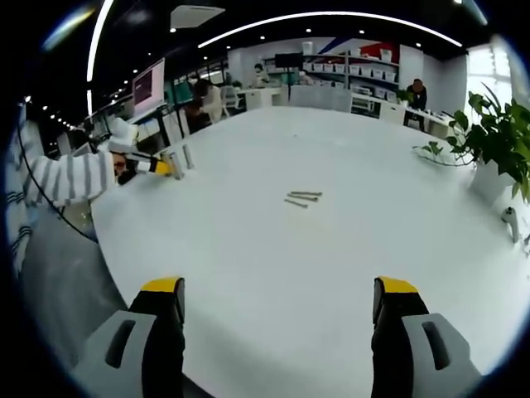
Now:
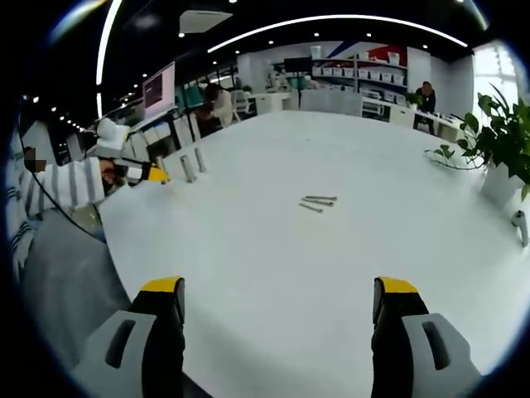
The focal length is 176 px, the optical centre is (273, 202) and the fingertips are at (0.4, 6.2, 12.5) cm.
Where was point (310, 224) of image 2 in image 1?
[300, 220]
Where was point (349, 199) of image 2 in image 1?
[338, 195]
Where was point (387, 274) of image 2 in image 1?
[386, 273]
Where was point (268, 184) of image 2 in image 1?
[256, 180]
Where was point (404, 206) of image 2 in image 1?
[392, 202]
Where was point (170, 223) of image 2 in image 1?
[161, 220]
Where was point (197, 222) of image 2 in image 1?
[187, 219]
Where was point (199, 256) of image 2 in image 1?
[190, 253]
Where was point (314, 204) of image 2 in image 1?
[299, 200]
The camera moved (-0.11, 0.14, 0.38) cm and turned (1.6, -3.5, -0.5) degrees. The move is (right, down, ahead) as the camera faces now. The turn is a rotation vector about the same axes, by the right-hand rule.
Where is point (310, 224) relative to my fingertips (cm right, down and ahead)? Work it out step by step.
Same point in image 1: (300, 220)
Lens distortion: small
With the camera's turn undone = (300, 220) rotated by (-1.6, 3.5, 0.5) degrees = (311, 226)
Parallax in y = 226 - 224 = 2 px, too small to triangulate
Depth ≈ 24.3 cm
Right of the camera ≈ 5.3 cm
Down from the camera ≈ 3.1 cm
From the fingertips = (right, down, depth) - fingertips = (5.3, 3.1, 24.3) - (0.4, 6.2, 12.5) = (4.9, -3.1, 11.8) cm
Between the fingers? no
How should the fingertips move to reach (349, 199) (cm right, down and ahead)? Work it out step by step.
Same point in image 1: (338, 195)
Lens distortion: small
With the camera's turn undone = (338, 195) rotated by (-1.6, 3.5, 0.5) degrees = (351, 200)
Parallax in x = 351 - 349 = 2 px, too small to triangulate
Depth ≈ 27.7 cm
Right of the camera ≈ 12.8 cm
Down from the camera ≈ -0.5 cm
From the fingertips = (right, down, depth) - fingertips = (12.8, -0.5, 27.7) - (0.4, 6.2, 12.5) = (12.4, -6.7, 15.2) cm
Between the fingers? no
